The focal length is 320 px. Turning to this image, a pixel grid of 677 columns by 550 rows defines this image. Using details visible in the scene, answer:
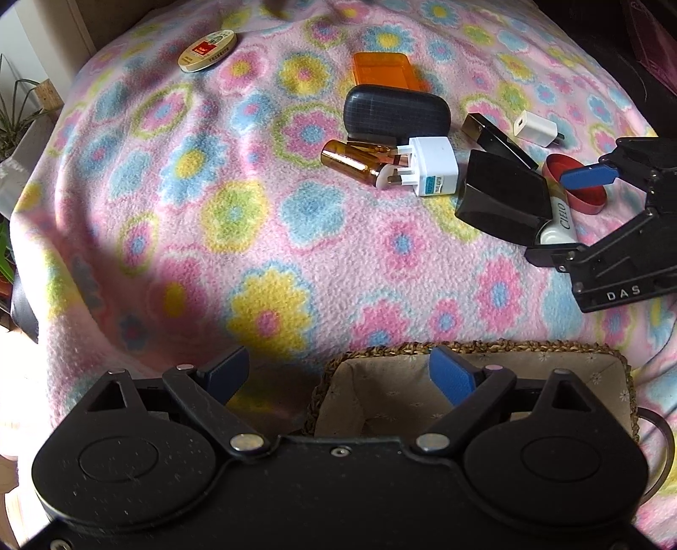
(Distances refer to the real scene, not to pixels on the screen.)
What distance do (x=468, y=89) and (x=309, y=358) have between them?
315mm

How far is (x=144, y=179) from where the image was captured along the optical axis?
22.0 cm

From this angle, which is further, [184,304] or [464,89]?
[464,89]

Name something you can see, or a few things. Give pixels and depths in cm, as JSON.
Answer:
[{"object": "woven basket", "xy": [474, 349], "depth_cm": 17.4}]

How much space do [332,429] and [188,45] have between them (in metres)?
0.435

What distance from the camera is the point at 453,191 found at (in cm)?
20.6

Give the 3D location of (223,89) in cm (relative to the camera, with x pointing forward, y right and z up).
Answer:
(26.3, -12.0, 18.9)

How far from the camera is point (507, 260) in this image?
0.195m

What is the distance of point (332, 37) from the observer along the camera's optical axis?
269 mm

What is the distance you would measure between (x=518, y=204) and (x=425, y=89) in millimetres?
179

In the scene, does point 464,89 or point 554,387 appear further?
point 464,89

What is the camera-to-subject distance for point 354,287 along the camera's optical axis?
0.616ft

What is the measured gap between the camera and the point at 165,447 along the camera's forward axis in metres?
0.052

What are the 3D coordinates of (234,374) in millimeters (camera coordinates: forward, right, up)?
(116, -43, -39)

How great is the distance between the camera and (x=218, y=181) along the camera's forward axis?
0.712ft

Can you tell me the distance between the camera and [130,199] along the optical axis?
21.2 cm

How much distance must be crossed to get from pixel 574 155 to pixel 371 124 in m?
0.239

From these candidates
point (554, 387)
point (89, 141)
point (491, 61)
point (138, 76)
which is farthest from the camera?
point (491, 61)
